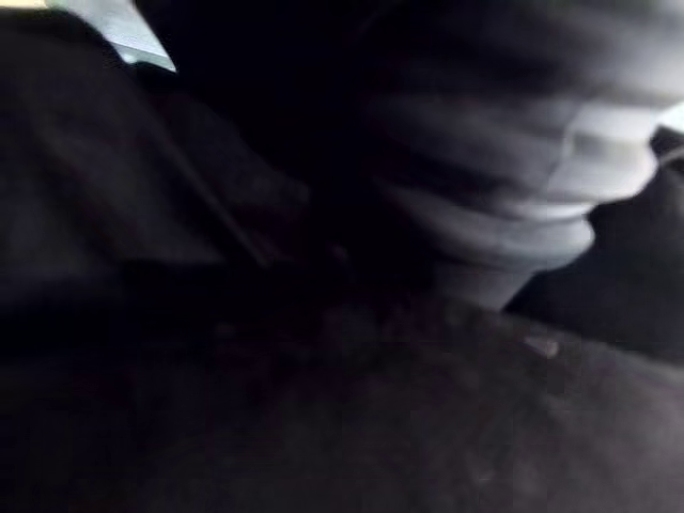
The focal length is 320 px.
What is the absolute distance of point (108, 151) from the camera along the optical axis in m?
0.081

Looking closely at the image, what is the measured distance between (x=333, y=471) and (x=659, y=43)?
0.125 meters

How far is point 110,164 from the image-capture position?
0.260 feet

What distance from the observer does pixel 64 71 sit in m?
0.093

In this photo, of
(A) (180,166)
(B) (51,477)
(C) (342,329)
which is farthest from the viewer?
(A) (180,166)

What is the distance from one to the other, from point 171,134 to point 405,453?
10.8cm

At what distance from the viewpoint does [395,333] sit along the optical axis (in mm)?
63

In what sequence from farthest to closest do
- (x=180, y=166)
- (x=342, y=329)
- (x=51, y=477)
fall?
(x=180, y=166)
(x=342, y=329)
(x=51, y=477)

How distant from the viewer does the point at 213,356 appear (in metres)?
0.056

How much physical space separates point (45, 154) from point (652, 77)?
0.500ft

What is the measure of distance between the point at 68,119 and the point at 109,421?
0.078 meters

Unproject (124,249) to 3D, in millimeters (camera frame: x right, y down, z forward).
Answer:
(-50, -4, 72)

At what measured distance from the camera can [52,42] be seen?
9.9 centimetres

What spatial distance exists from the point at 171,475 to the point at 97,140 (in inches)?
3.17

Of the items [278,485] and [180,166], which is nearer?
[278,485]

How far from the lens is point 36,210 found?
0.217ft

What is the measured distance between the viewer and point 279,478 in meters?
0.045

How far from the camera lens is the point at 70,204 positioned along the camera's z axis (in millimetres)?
70

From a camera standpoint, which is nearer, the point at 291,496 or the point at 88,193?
the point at 291,496

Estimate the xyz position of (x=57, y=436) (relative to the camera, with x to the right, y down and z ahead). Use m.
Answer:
(-0.041, 0.024, 0.045)

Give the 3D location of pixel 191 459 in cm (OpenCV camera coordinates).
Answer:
(-2.2, 2.7, 4.5)

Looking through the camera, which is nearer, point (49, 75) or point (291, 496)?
point (291, 496)
